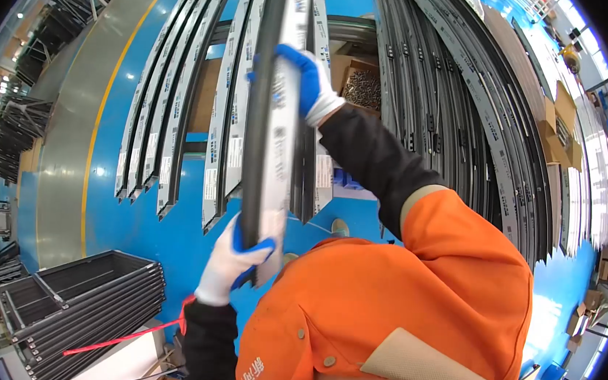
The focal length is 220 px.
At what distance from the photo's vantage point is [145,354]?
1015 mm

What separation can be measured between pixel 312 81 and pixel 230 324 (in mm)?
381

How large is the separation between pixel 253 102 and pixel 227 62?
272 mm

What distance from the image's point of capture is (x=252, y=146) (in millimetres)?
351

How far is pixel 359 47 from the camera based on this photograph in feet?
3.052

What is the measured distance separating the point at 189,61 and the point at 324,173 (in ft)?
1.712

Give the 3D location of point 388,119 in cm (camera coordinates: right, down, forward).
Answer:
(19.0, -15.9, 46.1)

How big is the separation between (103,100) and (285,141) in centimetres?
279.0

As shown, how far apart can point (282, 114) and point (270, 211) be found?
14.3cm

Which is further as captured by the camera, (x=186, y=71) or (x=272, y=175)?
(x=186, y=71)

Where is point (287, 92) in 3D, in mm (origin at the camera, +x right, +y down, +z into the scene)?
(-23, -144, 307)

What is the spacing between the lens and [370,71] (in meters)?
0.657

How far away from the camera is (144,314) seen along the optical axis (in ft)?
3.618

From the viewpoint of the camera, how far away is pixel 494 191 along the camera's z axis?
44.2 cm

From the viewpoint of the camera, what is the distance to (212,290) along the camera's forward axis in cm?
28.4

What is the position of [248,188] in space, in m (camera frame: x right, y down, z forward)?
(-0.089, -0.002, 0.352)

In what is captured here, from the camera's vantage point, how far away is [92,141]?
146.6 cm

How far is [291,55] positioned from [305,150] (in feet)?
0.839

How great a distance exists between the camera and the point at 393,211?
29.6 cm
